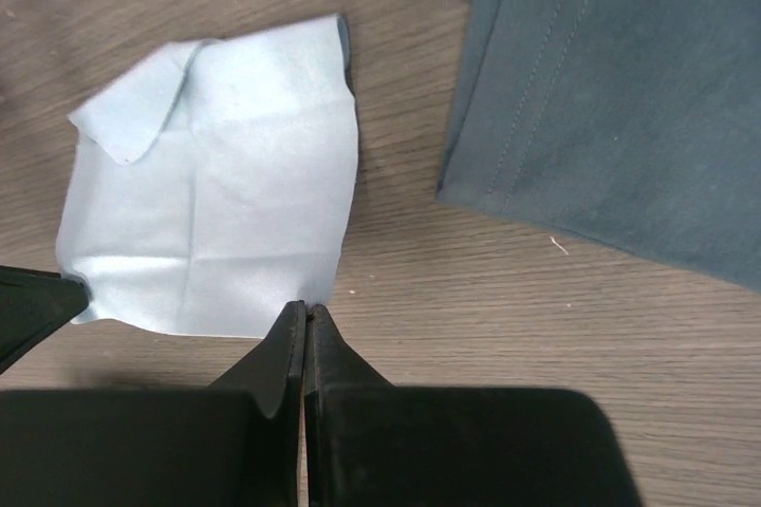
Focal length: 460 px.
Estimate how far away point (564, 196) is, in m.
0.140
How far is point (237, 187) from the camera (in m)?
0.180
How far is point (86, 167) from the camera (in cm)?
20.1
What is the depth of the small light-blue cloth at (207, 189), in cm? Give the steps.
Physical size ≈ 11.3 cm
Endpoints: (203, 334), (212, 41)
Size in the image = √((212 − 203)² + (334 − 41)²) = 293 px
Depth = focal length × physical size / size in the image = 460 × 11.3 / 293 = 17.7 cm
